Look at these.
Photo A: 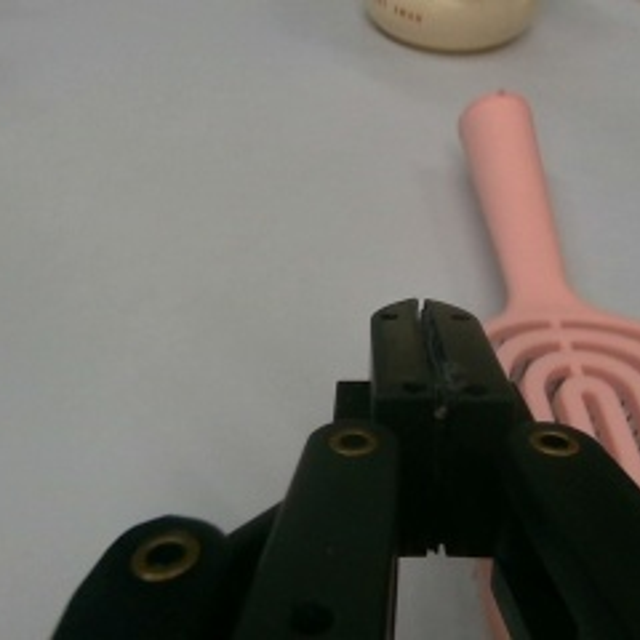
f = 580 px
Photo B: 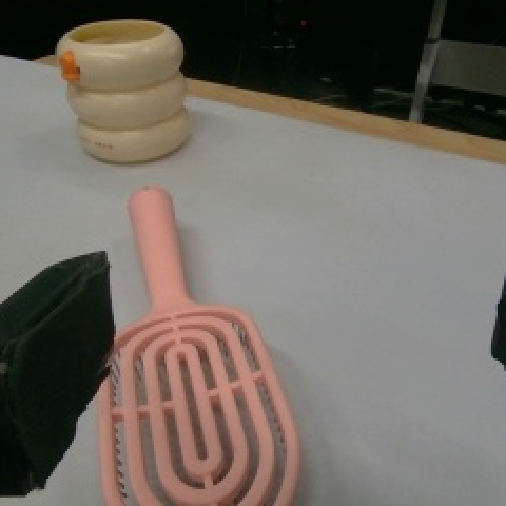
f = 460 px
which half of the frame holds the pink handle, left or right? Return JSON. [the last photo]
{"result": "left"}
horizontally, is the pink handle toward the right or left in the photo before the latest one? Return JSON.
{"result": "right"}
